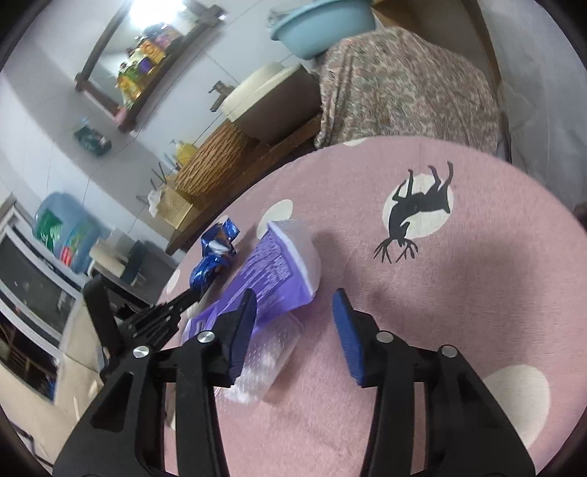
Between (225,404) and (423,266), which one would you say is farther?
(225,404)

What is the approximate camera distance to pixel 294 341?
14.8cm

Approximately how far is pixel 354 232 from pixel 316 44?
582 millimetres

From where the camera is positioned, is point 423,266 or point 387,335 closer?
point 387,335

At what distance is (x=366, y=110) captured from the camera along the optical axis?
1.566ft

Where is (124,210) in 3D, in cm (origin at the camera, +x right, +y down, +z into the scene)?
(-72.2, -11.3, 75.8)

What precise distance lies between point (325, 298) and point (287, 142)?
474 mm

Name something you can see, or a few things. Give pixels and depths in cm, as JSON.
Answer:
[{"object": "blue wrapper", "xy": [215, 257], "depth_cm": 28.5}, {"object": "purple bag", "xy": [275, 272], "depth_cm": 14.3}, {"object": "black deer silhouette", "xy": [418, 209], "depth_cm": 17.2}]

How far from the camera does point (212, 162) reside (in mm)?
636

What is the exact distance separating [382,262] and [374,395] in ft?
0.335

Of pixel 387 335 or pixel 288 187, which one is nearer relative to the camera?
pixel 387 335

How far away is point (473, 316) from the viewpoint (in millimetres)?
99

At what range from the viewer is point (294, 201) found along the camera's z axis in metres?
0.317

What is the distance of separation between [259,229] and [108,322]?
24.5 cm

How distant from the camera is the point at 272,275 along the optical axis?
14.2cm

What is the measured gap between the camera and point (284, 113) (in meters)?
0.494

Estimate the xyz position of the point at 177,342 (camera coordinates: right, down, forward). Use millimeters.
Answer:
(-193, 175, 309)

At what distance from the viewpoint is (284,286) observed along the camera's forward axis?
12.8 cm
